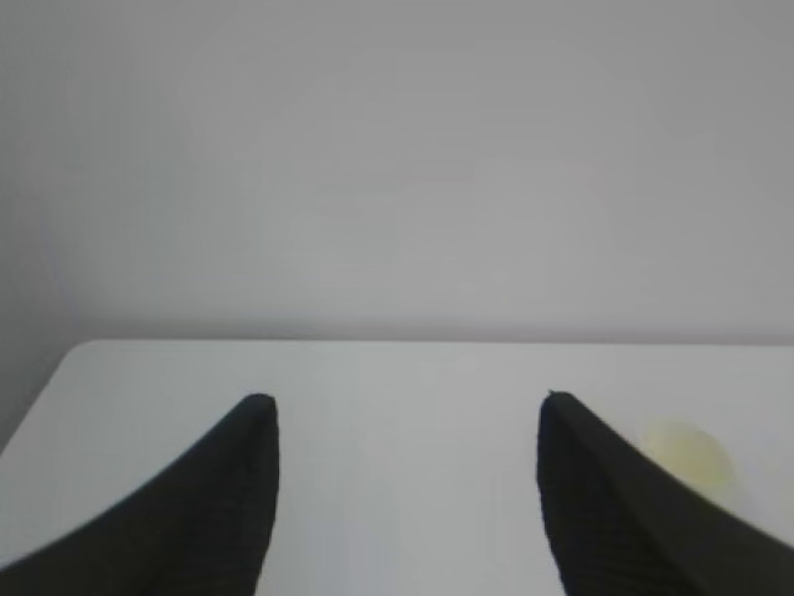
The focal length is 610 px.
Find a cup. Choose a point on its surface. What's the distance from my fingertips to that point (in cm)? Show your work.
Where the fingertips would meet: at (408, 438), depth: about 12.0 cm
Cup: at (686, 452), depth: about 48.9 cm
Ahead = object depth - fingertip depth = 48.9 - 12.0 = 36.9 cm
Right of the fingertips: about 22.7 cm
Down from the fingertips: about 10.7 cm
Straight-line distance = sqrt(ahead^2 + right^2 + down^2) = sqrt(36.9^2 + 22.7^2 + 10.7^2) = 44.6 cm
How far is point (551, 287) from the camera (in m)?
0.683
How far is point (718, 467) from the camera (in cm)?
46.7
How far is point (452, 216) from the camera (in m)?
0.629
